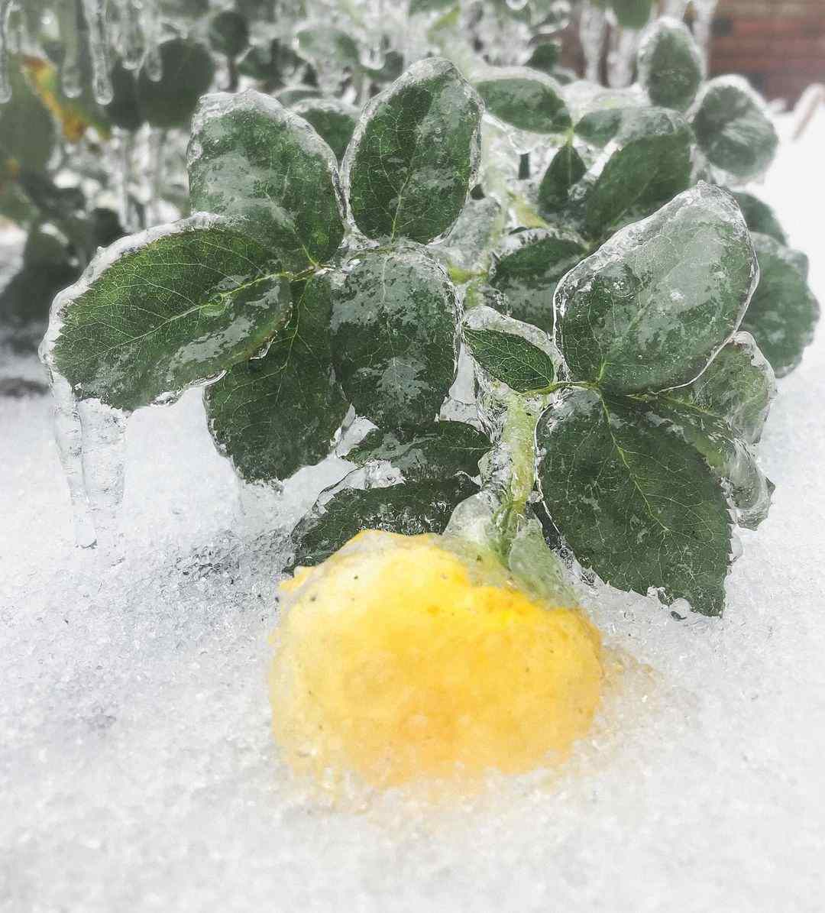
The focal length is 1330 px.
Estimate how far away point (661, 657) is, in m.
0.295
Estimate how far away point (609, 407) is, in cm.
28.0
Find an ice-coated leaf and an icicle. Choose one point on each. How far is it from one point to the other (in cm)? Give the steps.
Ice-coated leaf: pixel (166, 312), depth ≈ 27.9 cm
Icicle: pixel (103, 471), depth ≈ 30.1 cm
Difference across the image ≈ 3.8 cm
Depth difference = 30.1 - 27.9 = 2.2 cm
Straight-line distance = √(difference across the image² + depth difference²) = √(3.8² + 2.2²) = 4.4 cm
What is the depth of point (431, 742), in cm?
25.8
